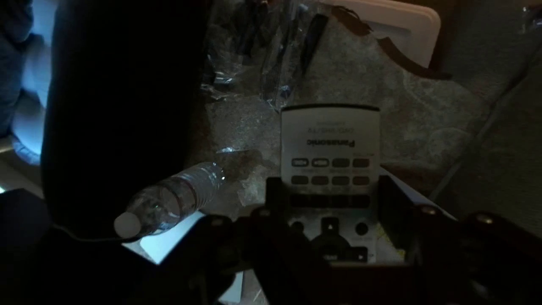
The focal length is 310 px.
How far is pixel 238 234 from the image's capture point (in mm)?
118

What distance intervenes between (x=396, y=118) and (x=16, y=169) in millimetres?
875

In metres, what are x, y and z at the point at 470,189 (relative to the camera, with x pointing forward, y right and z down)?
(0.323, 0.205, 0.036)

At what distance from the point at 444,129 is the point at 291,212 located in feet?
1.031

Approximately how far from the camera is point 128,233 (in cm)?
33.0

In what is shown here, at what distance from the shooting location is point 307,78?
427 mm

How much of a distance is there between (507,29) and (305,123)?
904 millimetres

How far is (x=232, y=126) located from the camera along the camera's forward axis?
47.1 cm

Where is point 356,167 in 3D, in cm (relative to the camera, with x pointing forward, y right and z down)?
(14.9, 4.0, 0.6)

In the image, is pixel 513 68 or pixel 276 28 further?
pixel 513 68

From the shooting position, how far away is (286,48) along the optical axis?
0.388m

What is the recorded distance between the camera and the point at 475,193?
0.316 metres

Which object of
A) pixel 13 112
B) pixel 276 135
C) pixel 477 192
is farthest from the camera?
pixel 13 112

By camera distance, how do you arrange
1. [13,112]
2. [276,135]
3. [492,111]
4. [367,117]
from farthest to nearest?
[13,112] > [276,135] > [492,111] > [367,117]

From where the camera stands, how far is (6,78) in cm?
67.7

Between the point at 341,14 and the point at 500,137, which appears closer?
the point at 500,137

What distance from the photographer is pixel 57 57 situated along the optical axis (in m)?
0.342

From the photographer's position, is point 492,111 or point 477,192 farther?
point 492,111

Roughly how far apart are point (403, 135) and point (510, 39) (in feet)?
2.070

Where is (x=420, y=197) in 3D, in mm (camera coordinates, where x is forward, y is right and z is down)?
(357, 168, 49)

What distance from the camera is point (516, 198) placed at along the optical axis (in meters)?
0.281

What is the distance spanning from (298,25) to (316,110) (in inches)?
10.97
